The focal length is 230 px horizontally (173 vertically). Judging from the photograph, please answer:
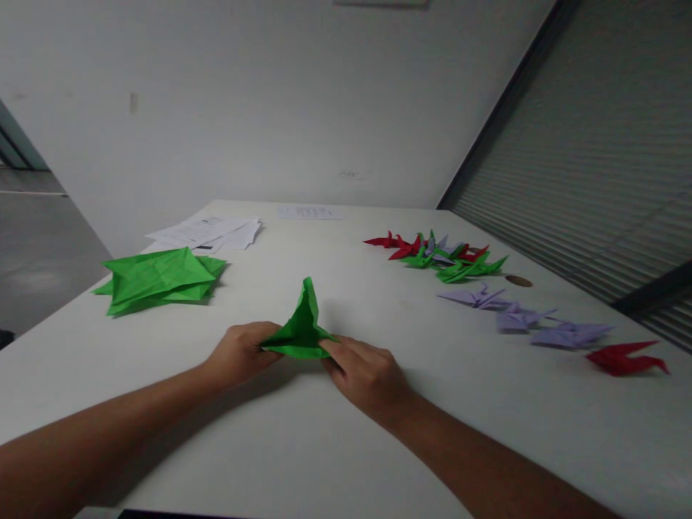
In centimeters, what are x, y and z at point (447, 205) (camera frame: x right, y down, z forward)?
(46.5, -34.4, 124.2)

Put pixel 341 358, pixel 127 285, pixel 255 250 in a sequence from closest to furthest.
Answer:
pixel 341 358 → pixel 127 285 → pixel 255 250

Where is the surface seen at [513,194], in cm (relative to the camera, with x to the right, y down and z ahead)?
(56.7, -30.6, 96.9)

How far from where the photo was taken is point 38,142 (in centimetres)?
71.9

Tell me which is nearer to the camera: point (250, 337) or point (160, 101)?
point (250, 337)

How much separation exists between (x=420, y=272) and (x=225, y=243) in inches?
21.93

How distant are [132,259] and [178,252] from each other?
101 mm

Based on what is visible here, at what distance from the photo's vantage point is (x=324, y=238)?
756 millimetres

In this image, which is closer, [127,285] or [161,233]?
[127,285]

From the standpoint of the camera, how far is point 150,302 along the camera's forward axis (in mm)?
377

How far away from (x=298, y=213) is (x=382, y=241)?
39.4 cm

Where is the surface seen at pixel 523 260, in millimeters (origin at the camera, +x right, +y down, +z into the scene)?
(509, 5, 825)

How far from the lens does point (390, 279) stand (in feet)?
1.99

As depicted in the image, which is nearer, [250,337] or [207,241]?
[250,337]

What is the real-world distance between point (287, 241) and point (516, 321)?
575 mm

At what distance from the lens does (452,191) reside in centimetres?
121.4

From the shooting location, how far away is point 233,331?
0.28m

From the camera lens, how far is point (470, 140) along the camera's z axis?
1157 mm

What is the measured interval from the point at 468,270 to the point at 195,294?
2.084 ft

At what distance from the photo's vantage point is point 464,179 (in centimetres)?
118.2

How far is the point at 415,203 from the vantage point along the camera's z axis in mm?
1247

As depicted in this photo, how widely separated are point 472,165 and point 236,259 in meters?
1.14

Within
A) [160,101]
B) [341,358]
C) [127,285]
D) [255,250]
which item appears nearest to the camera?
[341,358]
